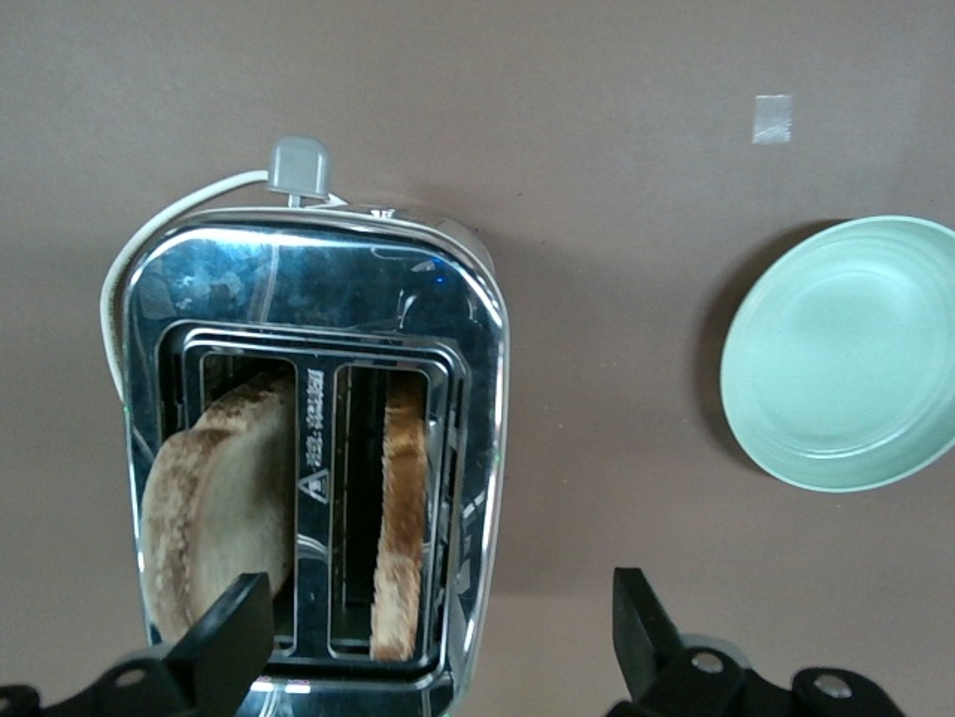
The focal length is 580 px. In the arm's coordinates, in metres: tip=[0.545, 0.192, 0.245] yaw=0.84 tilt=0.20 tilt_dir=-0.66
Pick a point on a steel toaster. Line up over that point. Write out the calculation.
Steel toaster: at (478, 375)
Going straight down, the gripper lands at: (453, 466)
Error right in the picture ~ 0.010 m
Error up in the picture ~ 0.038 m
Picture right, in the arm's axes = (cos(yaw), sin(yaw)) = (cos(0.84), sin(0.84)) = (0.667, 0.745)
Picture up, in the arm's axes = (-sin(yaw), cos(yaw)) = (-0.745, 0.667)
Move = error right * picture right + error up * picture up = 0.010 * (0.667, 0.745) + 0.038 * (-0.745, 0.667) = (-0.022, 0.033) m
Target = tip + move = (0.545, 0.192) + (-0.022, 0.033) = (0.523, 0.225) m
Length of the move = sqrt((-0.022)**2 + 0.033**2) = 0.040 m
Lined up already (within 0.02 m)? 0.040 >= 0.02, so no
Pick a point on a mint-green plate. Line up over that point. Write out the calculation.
Mint-green plate: at (851, 360)
Going straight down, the gripper lands at: (453, 466)
Error right in the picture ~ 0.280 m
Error up in the picture ~ -0.014 m, after correcting for the viewing angle (in raw pixels, the point is above the landing spot)
Picture right, in the arm's axes = (cos(yaw), sin(yaw)) = (cos(0.84), sin(0.84)) = (0.667, 0.745)
Picture up, in the arm's axes = (-sin(yaw), cos(yaw)) = (-0.745, 0.667)
Move = error right * picture right + error up * picture up = 0.280 * (0.667, 0.745) + (-0.014) * (-0.745, 0.667) = (0.197, 0.199) m
Target = tip + move = (0.545, 0.192) + (0.197, 0.199) = (0.742, 0.391) m
Length of the move = sqrt(0.197**2 + 0.199**2) = 0.280 m
Lined up already (within 0.02 m)? 0.280 >= 0.02, so no
